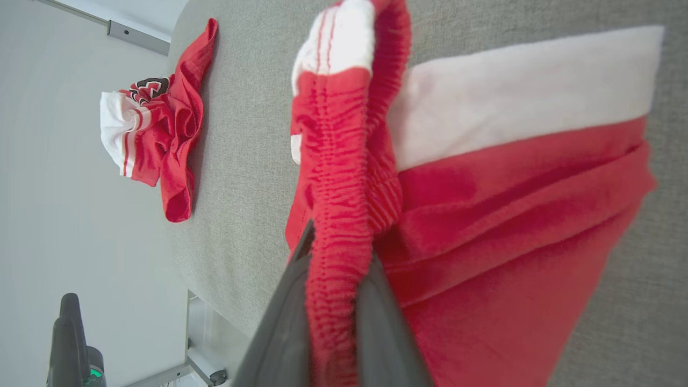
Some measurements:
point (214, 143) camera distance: 285 mm.
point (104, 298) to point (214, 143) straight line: 894 mm.
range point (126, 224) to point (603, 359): 1080 mm.
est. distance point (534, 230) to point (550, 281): 22 mm.
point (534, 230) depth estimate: 100 mm.
